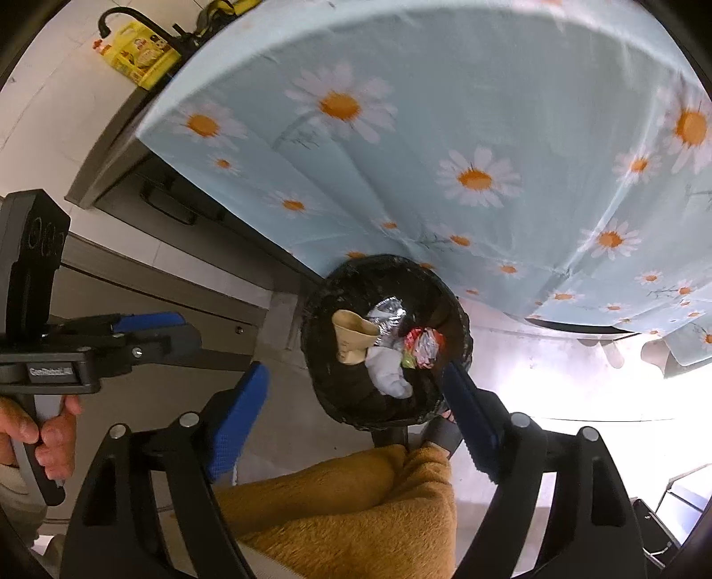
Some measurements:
Question: Now determine: the surface at (x=499, y=392) or the black-lined trash bin at pixel (x=321, y=370), which is farther from the camera?
Answer: the surface at (x=499, y=392)

Question: what is distance of the light blue daisy tablecloth at pixel (x=445, y=134) to the camera
Answer: ~126 mm

Question: How far is the tan paper cup at pixel (x=352, y=339) from where the picture was taken?
Answer: ~419 mm

